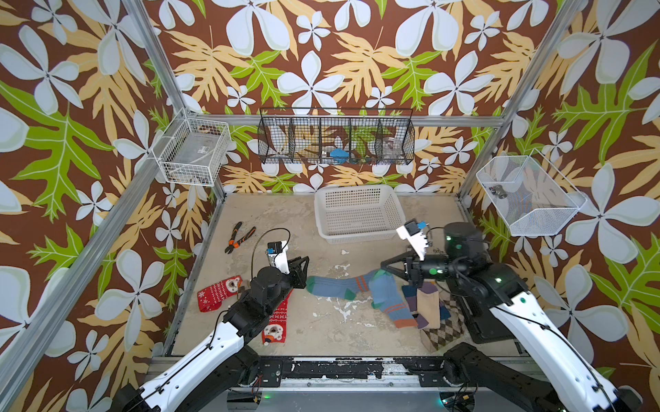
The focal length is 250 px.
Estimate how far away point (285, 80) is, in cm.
84.7
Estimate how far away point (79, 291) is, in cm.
51.1
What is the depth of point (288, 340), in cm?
82.2
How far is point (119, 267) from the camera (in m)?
0.65
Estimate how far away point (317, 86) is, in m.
0.87
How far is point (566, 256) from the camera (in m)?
0.71
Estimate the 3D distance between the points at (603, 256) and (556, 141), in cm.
34.7
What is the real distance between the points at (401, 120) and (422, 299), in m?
0.65
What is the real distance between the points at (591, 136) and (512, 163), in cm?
30.9
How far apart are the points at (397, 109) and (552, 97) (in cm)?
45.9
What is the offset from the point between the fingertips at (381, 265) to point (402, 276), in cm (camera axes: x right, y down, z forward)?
4.4, 1.9, -3.8
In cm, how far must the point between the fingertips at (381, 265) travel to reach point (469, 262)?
20.4
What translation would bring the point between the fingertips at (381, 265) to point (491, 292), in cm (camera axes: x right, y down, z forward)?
16.3, 1.5, -18.0
